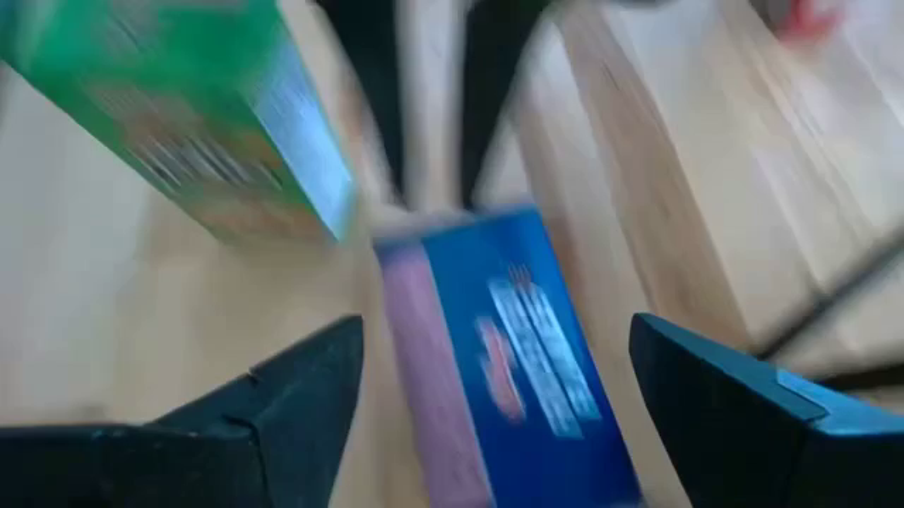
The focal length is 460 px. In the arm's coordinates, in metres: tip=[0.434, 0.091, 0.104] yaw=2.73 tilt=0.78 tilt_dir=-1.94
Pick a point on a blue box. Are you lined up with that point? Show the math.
Blue box: pixel (523, 352)
Where the gripper would land if lowered straight down: (503, 332)
Gap right in the image: about 0.004 m
Gap up in the image: about -0.006 m
Image right, in the arm's axes = (cos(yaw), sin(yaw)) = (cos(2.73), sin(2.73)) = (-0.916, 0.400)
Image up, in the arm's axes = (-sin(yaw), cos(yaw)) = (-0.400, -0.916)
Move = gap right * image right + gap up * image up = 0.004 * (-0.916, 0.400) + (-0.006) * (-0.400, -0.916) = (-0.001, 0.007) m
Goal = tip + move = (0.434, 0.091) + (-0.001, 0.007) = (0.433, 0.098) m
Distance to move = sqrt((-0.001)^2 + 0.007^2) = 0.007 m
Lined up (within 0.02 m)? 0.007 < 0.02, so yes
